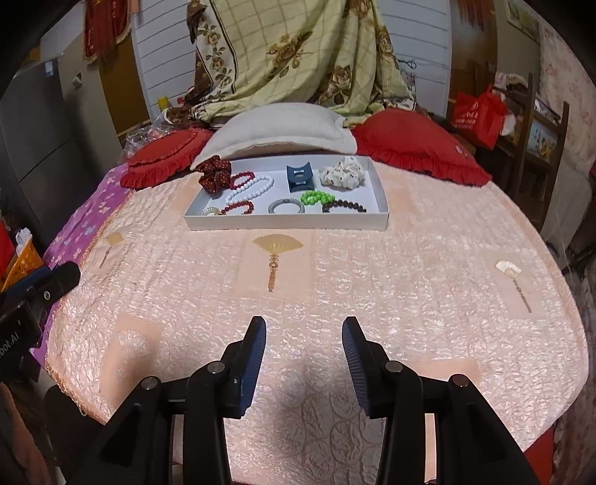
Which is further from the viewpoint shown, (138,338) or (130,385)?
(138,338)

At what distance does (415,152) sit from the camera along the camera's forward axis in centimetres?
46.0

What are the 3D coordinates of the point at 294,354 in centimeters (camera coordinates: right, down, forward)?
(-0.6, 9.3, 22.6)

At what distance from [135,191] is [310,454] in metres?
0.755

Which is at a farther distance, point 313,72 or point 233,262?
point 313,72

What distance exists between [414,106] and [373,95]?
0.695 feet

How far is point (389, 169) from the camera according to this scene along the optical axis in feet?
1.553

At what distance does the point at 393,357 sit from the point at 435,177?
444 mm

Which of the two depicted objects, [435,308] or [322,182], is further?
[322,182]

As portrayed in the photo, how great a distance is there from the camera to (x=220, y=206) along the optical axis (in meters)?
0.417

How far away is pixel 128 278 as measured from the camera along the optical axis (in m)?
0.315

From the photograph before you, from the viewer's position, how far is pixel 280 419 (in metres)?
0.182

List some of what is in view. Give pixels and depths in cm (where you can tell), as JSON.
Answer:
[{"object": "white pillow", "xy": [276, 129], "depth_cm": 48.2}, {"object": "grey bangle", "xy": [286, 206]}, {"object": "dark bead bracelet", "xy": [345, 204]}, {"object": "white bead bracelet", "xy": [250, 188]}, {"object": "blue clip", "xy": [300, 178], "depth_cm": 40.3}, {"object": "green bead bracelet", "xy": [317, 197]}]

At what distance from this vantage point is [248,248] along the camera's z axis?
0.335 metres

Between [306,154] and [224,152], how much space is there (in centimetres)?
21.0

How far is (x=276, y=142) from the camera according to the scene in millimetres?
483

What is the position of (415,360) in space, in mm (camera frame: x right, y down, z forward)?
(122, 101, 206)

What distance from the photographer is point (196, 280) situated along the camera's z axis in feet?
0.985
